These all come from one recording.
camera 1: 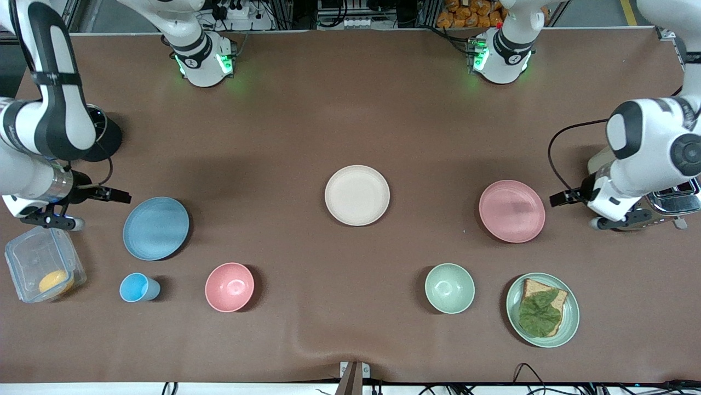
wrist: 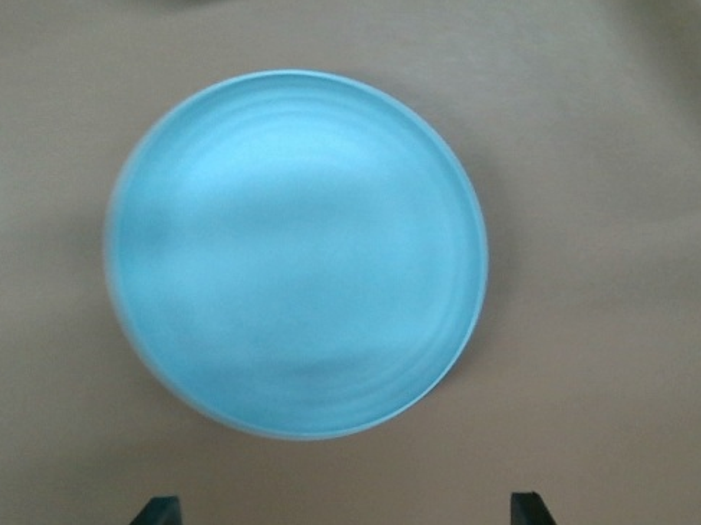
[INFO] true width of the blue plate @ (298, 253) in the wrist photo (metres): 0.205
